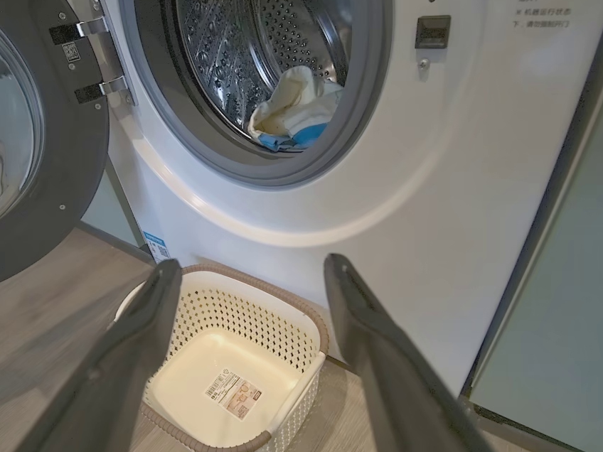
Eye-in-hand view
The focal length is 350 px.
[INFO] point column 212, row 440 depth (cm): 47
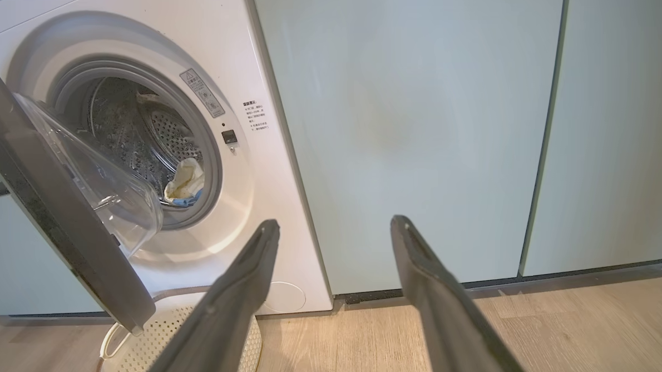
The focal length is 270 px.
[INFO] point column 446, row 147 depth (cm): 44
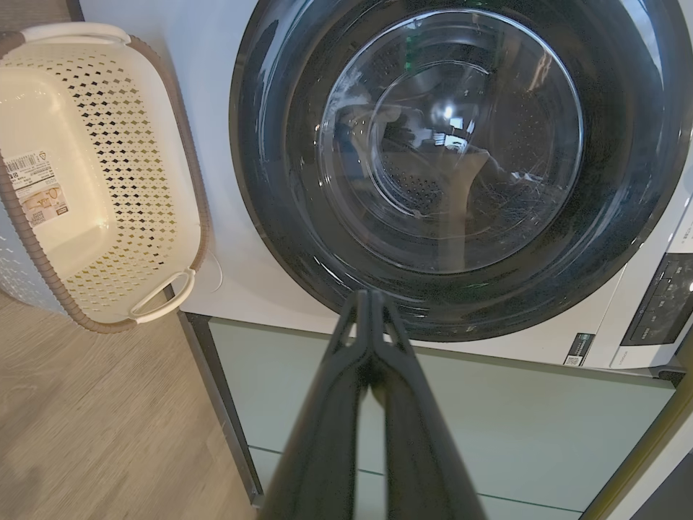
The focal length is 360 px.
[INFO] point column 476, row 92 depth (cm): 38
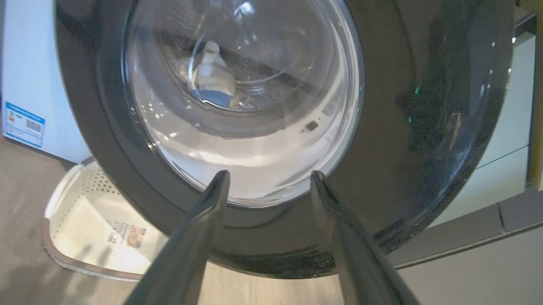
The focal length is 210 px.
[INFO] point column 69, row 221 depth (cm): 44
